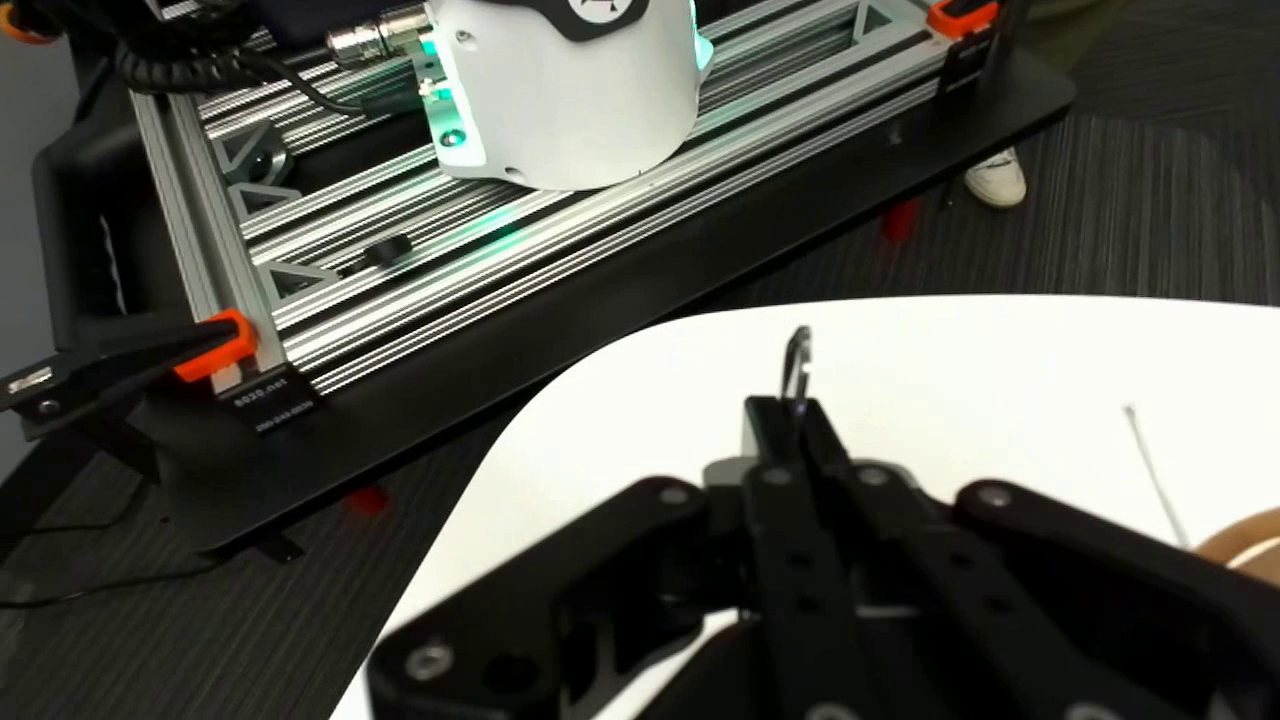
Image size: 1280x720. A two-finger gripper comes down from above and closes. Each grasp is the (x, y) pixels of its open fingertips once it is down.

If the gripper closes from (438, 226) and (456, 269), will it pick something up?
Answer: No

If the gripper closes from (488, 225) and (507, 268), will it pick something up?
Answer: No

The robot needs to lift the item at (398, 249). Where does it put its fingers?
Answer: [[350, 290], [445, 242]]

